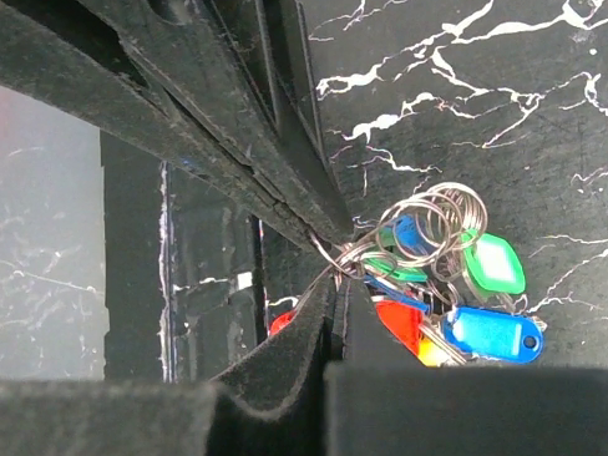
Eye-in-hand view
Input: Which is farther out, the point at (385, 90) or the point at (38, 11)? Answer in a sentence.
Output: Between the point at (385, 90) and the point at (38, 11), the object deeper in the scene is the point at (385, 90).
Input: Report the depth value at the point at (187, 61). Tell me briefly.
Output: The depth of the point at (187, 61) is 11.9 centimetres.
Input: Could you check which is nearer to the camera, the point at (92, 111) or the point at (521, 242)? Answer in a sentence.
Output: Between the point at (521, 242) and the point at (92, 111), the nearer to the camera turns out to be the point at (92, 111).
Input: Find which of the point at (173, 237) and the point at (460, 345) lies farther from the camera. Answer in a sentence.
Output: Between the point at (460, 345) and the point at (173, 237), the one that lies farther from the camera is the point at (173, 237).
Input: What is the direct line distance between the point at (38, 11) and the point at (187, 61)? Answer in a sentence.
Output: The distance from the point at (38, 11) to the point at (187, 61) is 2.8 centimetres.
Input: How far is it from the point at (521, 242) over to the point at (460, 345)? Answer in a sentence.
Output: The 3D distance between the point at (521, 242) and the point at (460, 345) comes to 6.1 centimetres.
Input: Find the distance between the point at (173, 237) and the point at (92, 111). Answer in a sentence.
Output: The distance of the point at (173, 237) from the point at (92, 111) is about 25.5 centimetres.
